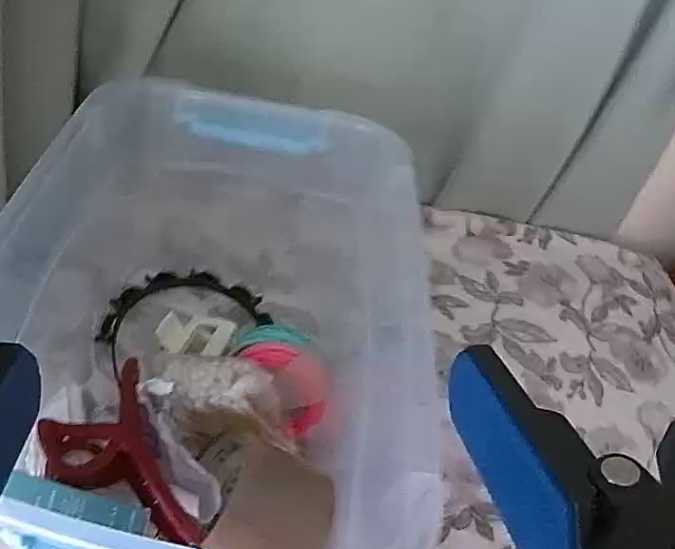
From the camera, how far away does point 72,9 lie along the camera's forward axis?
374 millimetres

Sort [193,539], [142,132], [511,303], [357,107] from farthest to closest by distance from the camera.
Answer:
1. [511,303]
2. [357,107]
3. [142,132]
4. [193,539]

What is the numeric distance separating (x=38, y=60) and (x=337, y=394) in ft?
1.081

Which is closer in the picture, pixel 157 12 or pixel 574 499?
pixel 574 499

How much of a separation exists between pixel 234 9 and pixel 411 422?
309 millimetres

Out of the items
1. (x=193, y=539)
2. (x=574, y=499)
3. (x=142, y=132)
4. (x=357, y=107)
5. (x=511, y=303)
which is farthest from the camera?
(x=511, y=303)

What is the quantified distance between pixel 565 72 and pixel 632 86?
0.252 feet

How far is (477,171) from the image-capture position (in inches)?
20.55

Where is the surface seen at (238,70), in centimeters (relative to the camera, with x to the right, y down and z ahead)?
(-7.4, -15.5, 42.2)

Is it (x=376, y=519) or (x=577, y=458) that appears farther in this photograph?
(x=376, y=519)

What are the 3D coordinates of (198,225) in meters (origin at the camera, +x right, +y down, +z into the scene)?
(-0.119, -0.041, 0.487)

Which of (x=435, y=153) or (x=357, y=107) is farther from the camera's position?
(x=435, y=153)

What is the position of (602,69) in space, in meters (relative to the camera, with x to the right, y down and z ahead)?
(0.227, -0.159, 0.430)

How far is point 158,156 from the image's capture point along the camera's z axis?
14.45 inches

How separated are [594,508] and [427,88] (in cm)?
42.9

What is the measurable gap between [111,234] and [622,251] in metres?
0.537

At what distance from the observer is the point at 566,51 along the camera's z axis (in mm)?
419

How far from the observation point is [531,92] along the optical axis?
17.75 inches

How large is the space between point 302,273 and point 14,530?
1.125 feet

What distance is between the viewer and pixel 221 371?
308 mm

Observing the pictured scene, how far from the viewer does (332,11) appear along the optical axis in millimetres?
387

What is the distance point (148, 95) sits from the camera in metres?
0.337

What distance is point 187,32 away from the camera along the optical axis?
399 millimetres
